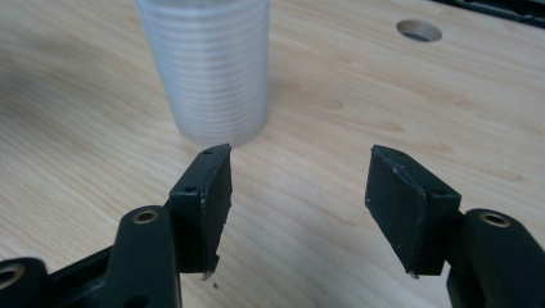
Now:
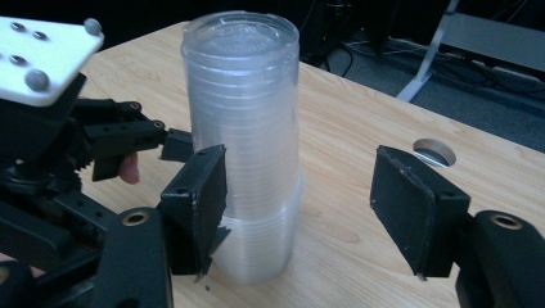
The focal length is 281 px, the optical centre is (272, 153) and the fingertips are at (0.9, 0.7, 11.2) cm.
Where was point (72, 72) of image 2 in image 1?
out of view
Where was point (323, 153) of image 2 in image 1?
[298, 35]
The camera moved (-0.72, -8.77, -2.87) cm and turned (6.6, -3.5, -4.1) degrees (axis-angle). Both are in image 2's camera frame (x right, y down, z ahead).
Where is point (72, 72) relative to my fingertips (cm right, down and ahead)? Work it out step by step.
Same point in image 1: out of view, so can't triangulate
Estimated depth ~ 10.7 cm
Right of the camera = (x - centre x) * depth / focal length = (72 - 272) * 10.7 / 281 = -7.6 cm
Down from the camera = (y - centre y) * depth / focal length = (72 - 153) * 10.7 / 281 = -3.1 cm
From the fingertips = (right, down, depth) - fingertips = (-7.6, -3.1, 10.7) - (0.9, 0.7, 11.2) = (-8.5, -3.8, -0.5) cm
Is that point where the fingertips would close? no
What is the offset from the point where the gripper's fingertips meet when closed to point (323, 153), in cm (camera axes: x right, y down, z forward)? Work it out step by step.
Same point in image 1: (298, 35)
Lens distortion: small
With the camera's turn undone = (298, 35) rotated by (-6.6, 3.5, 4.1) degrees = (321, 73)
Disparity in y = 73 - 153 = -80 px
Pixels from centre = 73 - 153 = -80 px
Depth = (focal length * move down - pixels from centre * move ahead) / disparity = (281 * (-8.77) - (-80) * (-2.87)) / (-80) = (-2464.37 - 229.6) / (-80) = -2693.97 / (-80) = 33.7 cm
Right of the camera = (x - centre x) * depth / focal length = (323 - 272) * 33.7 / 281 = 6.1 cm
Down from the camera = (y - centre y) * depth / focal length = (153 - 153) * 33.7 / 281 = 0.0 cm
From the fingertips = (right, down, depth) - fingertips = (6.1, 0.0, 33.7) - (0.9, 0.7, 11.2) = (5.2, -0.7, 22.5) cm
Is that point where the fingertips would close? no
